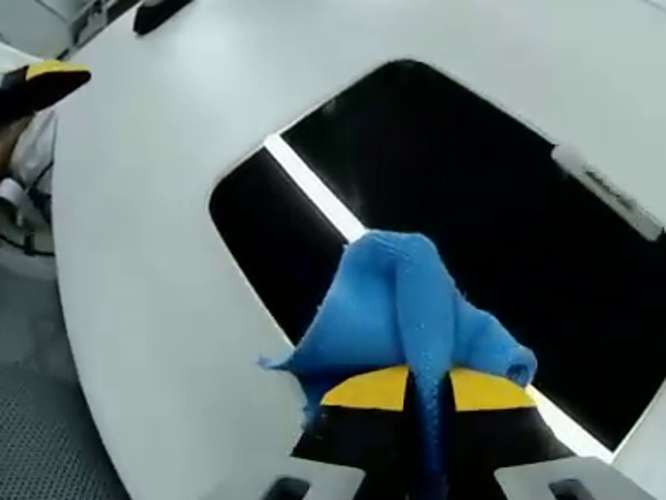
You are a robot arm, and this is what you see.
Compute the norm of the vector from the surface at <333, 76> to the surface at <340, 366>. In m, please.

roughly 0.187 m

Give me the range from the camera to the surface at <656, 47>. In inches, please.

roughly 6.7 in

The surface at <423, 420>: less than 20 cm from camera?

yes

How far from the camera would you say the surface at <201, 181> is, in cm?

roughly 21.3 cm

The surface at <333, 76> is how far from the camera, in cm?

roughly 22.4 cm

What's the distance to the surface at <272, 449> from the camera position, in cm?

roughly 14.0 cm

